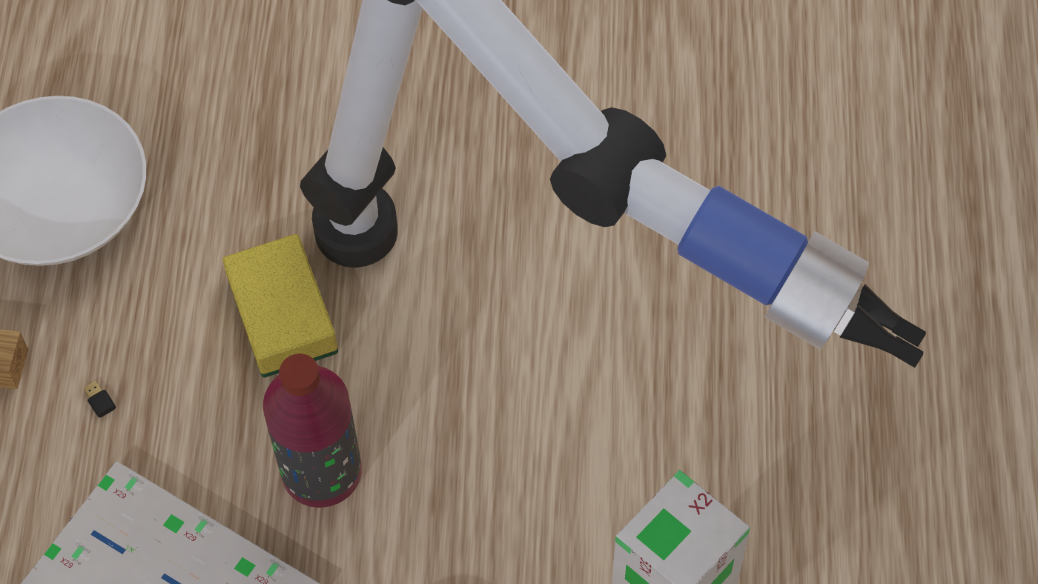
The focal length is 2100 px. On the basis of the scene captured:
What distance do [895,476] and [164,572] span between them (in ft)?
2.00

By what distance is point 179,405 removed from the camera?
5.906 feet

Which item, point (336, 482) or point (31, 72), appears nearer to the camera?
point (336, 482)

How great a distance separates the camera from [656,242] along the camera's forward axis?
187.2 cm

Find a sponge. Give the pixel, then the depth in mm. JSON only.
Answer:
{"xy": [279, 303], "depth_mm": 1804}

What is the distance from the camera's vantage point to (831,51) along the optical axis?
1.97m

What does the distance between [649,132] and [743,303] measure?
1.400ft

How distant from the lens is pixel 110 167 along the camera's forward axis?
1902 mm

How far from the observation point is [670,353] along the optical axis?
1819mm

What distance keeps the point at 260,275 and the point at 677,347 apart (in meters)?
0.37

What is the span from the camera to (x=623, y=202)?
1439 millimetres

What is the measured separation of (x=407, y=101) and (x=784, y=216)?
36.4 centimetres

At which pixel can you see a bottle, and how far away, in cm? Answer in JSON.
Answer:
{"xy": [312, 433], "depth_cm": 163.5}

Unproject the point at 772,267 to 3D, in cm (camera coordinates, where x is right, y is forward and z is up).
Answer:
(17.1, 142.1, 1.7)

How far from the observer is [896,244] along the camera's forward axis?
186.9 centimetres

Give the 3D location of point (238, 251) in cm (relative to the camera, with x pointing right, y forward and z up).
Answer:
(-25.0, 187.2, 3.6)

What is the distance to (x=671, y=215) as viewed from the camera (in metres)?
1.44

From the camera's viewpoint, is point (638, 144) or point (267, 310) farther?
point (267, 310)
